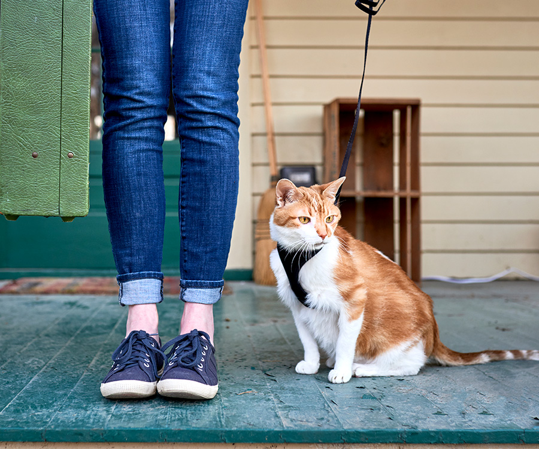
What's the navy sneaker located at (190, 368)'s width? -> 0.082 metres.
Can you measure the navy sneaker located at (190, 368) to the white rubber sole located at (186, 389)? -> 0.041 metres.
